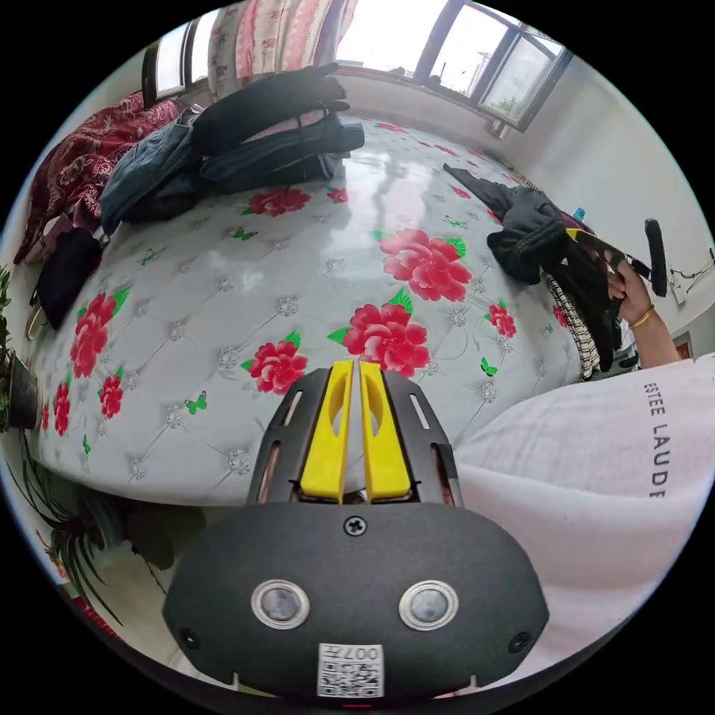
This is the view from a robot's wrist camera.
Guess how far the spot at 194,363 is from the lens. 25.1 cm
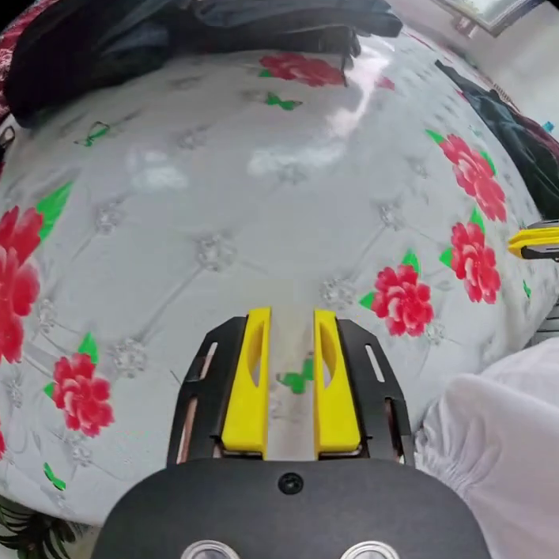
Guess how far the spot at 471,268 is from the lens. 23.8 cm
